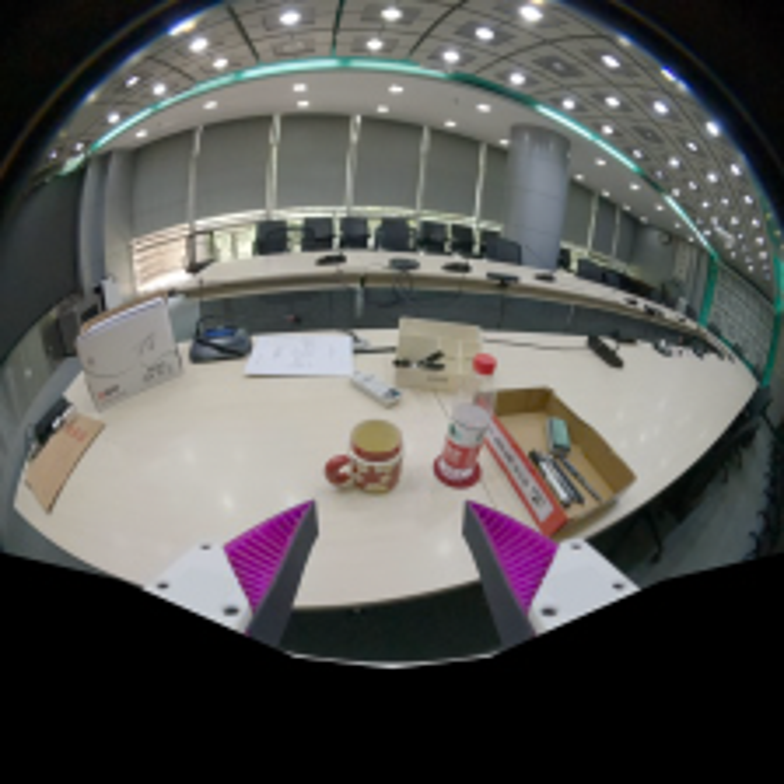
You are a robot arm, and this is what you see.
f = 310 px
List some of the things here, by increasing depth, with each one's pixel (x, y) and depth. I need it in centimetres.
- clear plastic bottle: [474, 404]; 41.6 cm
- red and white box: [547, 512]; 41.8 cm
- red and beige mug: [372, 463]; 44.1 cm
- open cardboard box: [519, 414]; 69.1 cm
- white remote control: [379, 390]; 69.2 cm
- beige box: [418, 341]; 77.0 cm
- white paper sheet: [271, 355]; 82.0 cm

